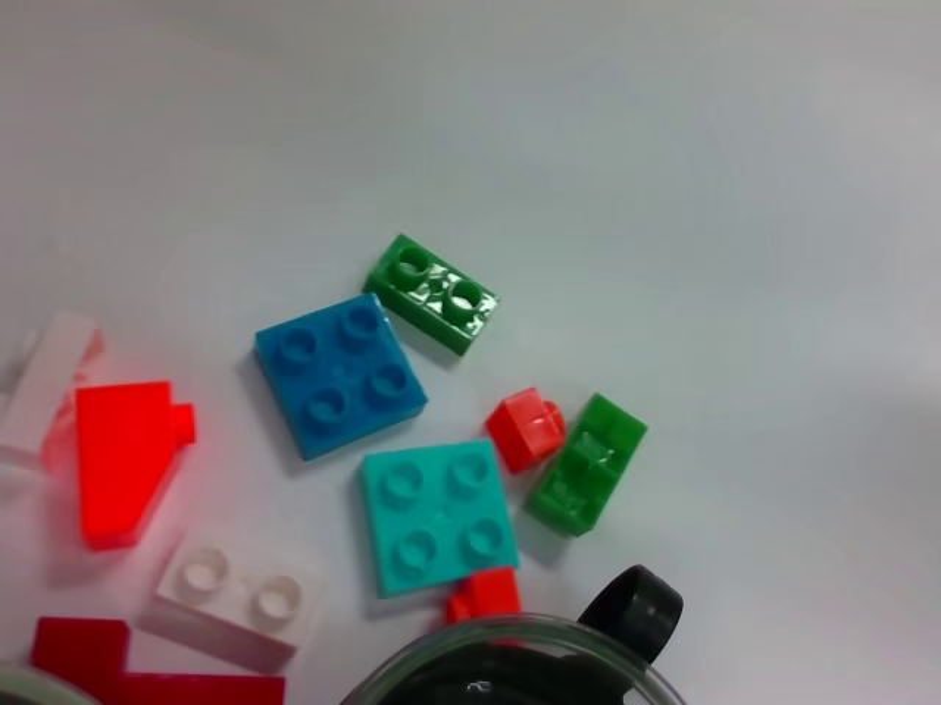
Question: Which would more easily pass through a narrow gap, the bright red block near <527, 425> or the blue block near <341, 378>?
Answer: the bright red block

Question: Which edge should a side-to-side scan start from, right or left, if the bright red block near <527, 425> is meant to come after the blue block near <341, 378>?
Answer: left

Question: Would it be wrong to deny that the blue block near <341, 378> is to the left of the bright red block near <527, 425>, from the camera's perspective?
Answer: yes

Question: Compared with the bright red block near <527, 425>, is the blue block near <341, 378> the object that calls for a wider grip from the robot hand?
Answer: yes

